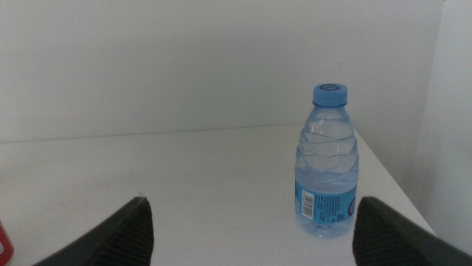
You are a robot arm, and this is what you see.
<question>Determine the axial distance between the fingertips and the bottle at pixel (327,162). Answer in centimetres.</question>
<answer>20.4</answer>
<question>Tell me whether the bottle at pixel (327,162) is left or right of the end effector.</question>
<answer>right</answer>
